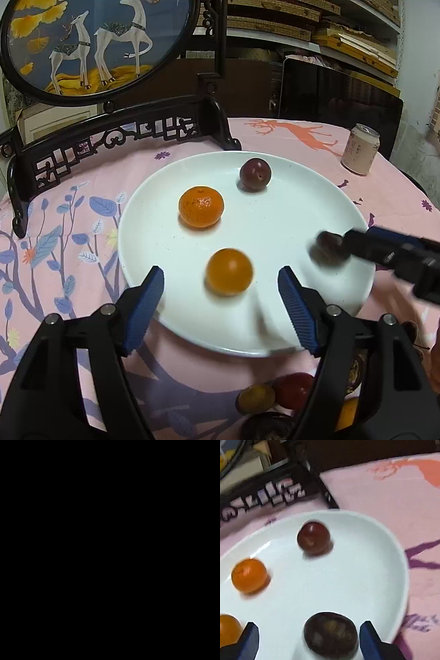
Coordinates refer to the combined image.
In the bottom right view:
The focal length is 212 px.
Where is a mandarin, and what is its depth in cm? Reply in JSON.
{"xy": [249, 576], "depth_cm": 23.5}
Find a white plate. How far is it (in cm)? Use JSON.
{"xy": [348, 585], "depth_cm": 20.8}
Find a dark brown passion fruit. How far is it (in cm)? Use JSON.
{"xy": [331, 635], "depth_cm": 14.9}
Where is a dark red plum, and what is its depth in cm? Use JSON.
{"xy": [314, 538], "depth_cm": 23.8}
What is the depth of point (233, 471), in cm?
107.5
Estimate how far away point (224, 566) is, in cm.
28.6
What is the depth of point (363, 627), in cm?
11.5
